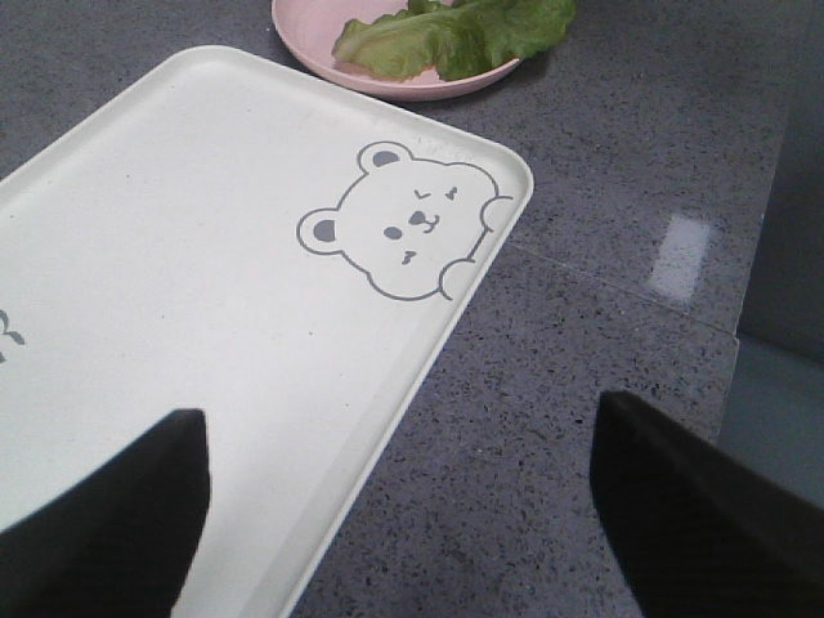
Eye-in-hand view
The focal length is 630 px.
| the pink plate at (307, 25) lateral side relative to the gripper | Left. |
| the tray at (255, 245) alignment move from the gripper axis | 7.6 centimetres to the left and 4.1 centimetres down. |
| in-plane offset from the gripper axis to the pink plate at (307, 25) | 6.0 centimetres to the left and 7.4 centimetres up. |
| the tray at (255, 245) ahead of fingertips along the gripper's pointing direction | 24.0 centimetres. |
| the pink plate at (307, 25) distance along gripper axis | 41.2 centimetres. |
